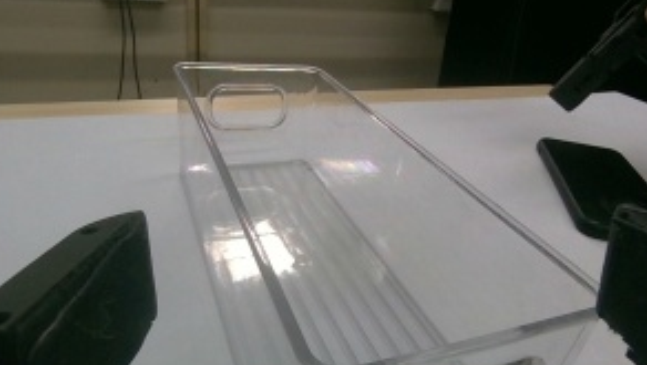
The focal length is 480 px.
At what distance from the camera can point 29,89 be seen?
134.4cm

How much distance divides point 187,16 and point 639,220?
1.54m

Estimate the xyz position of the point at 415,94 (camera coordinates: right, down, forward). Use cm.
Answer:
(12.2, -11.7, 64.3)

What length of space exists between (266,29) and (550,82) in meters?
0.91

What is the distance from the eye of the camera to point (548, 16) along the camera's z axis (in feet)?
4.57

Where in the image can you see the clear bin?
(346, 266)

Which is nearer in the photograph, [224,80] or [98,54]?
[224,80]

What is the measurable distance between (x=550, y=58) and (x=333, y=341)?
1.43 m

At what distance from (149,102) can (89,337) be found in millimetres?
471

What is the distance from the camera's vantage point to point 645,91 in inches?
45.40

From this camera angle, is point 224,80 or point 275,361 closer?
point 275,361

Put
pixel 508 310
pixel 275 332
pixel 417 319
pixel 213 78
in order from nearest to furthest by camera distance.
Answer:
pixel 275 332 < pixel 508 310 < pixel 417 319 < pixel 213 78

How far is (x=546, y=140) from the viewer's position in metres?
0.45

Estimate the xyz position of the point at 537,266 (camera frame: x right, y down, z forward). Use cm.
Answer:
(7.4, 2.9, 16.4)

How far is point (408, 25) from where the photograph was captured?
186.9 centimetres

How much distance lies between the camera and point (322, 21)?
1.69m

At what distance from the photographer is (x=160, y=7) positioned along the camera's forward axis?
1414 mm

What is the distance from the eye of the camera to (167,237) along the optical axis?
27.2 centimetres
